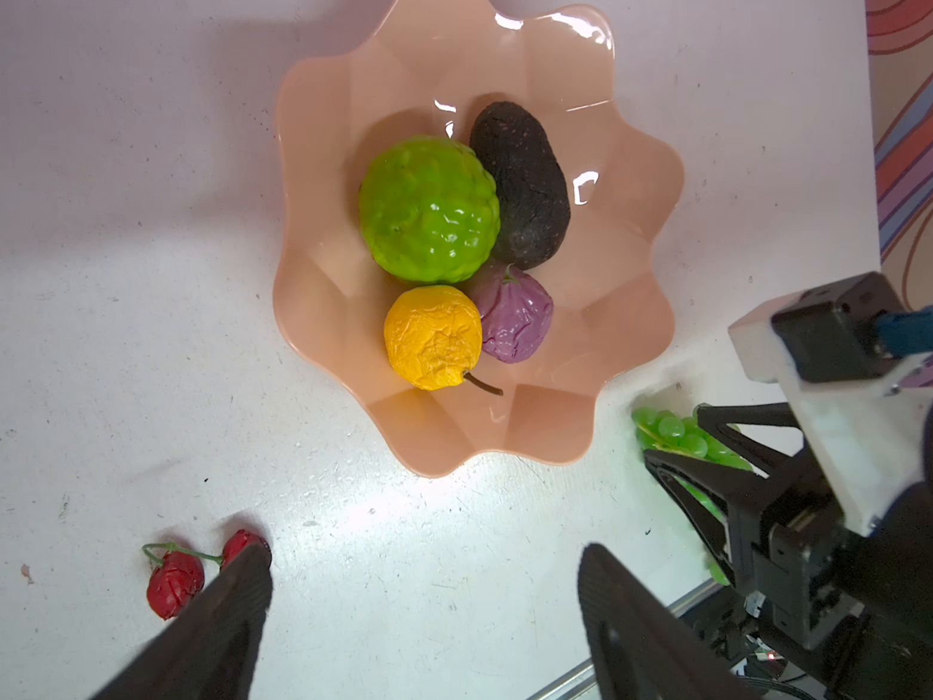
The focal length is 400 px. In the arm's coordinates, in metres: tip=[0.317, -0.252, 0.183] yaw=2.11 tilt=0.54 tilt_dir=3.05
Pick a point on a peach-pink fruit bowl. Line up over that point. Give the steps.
Peach-pink fruit bowl: pixel (325, 176)
Going straight down, the gripper lands at: (327, 419)
Gap right in the picture: about -0.004 m
Gap up in the picture: about 0.127 m
Picture right, in the arm's axes = (cos(yaw), sin(yaw)) = (cos(2.11), sin(2.11)) = (-0.513, 0.858)
Picture up, in the arm's axes = (-sin(yaw), cos(yaw)) = (-0.858, -0.513)
Move = gap right * picture right + gap up * picture up = -0.004 * (-0.513, 0.858) + 0.127 * (-0.858, -0.513) = (-0.107, -0.069) m
New position = tip + move = (0.317, -0.252) + (-0.107, -0.069) = (0.210, -0.321) m
Length of the move = sqrt((-0.107)^2 + (-0.069)^2) = 0.127 m
Already lined up (within 0.02 m)? 0.127 >= 0.02, so no
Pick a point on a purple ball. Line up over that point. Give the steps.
Purple ball: pixel (517, 319)
Going straight down, the gripper lands at: (327, 419)
Gap right in the picture: about 0.098 m
Gap up in the picture: about 0.058 m
Picture right, in the arm's axes = (cos(yaw), sin(yaw)) = (cos(2.11), sin(2.11)) = (-0.513, 0.858)
Picture up, in the arm's axes = (-sin(yaw), cos(yaw)) = (-0.858, -0.513)
Move = gap right * picture right + gap up * picture up = 0.098 * (-0.513, 0.858) + 0.058 * (-0.858, -0.513) = (-0.100, 0.054) m
New position = tip + move = (0.317, -0.252) + (-0.100, 0.054) = (0.217, -0.198) m
Length of the move = sqrt((-0.100)^2 + 0.054^2) = 0.114 m
Already lined up (within 0.02 m)? 0.114 >= 0.02, so no
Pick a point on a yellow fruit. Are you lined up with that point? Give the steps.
Yellow fruit: pixel (432, 334)
Going straight down, the gripper lands at: (327, 419)
Gap right in the picture: about 0.043 m
Gap up in the picture: about 0.051 m
Picture right, in the arm's axes = (cos(yaw), sin(yaw)) = (cos(2.11), sin(2.11)) = (-0.513, 0.858)
Picture up, in the arm's axes = (-sin(yaw), cos(yaw)) = (-0.858, -0.513)
Move = gap right * picture right + gap up * picture up = 0.043 * (-0.513, 0.858) + 0.051 * (-0.858, -0.513) = (-0.066, 0.011) m
New position = tip + move = (0.317, -0.252) + (-0.066, 0.011) = (0.251, -0.241) m
Length of the move = sqrt((-0.066)^2 + 0.011^2) = 0.067 m
Lined up (within 0.02 m)? 0.067 >= 0.02, so no
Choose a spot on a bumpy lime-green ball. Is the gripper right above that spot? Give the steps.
Bumpy lime-green ball: pixel (426, 207)
Going straight down, the gripper lands at: (327, 419)
Gap right in the picture: about 0.039 m
Gap up in the picture: about 0.107 m
Picture right, in the arm's axes = (cos(yaw), sin(yaw)) = (cos(2.11), sin(2.11)) = (-0.513, 0.858)
Picture up, in the arm's axes = (-sin(yaw), cos(yaw)) = (-0.858, -0.513)
Move = gap right * picture right + gap up * picture up = 0.039 * (-0.513, 0.858) + 0.107 * (-0.858, -0.513) = (-0.112, -0.021) m
New position = tip + move = (0.317, -0.252) + (-0.112, -0.021) = (0.205, -0.273) m
Length of the move = sqrt((-0.112)^2 + (-0.021)^2) = 0.114 m
Lined up (within 0.02 m)? 0.114 >= 0.02, so no
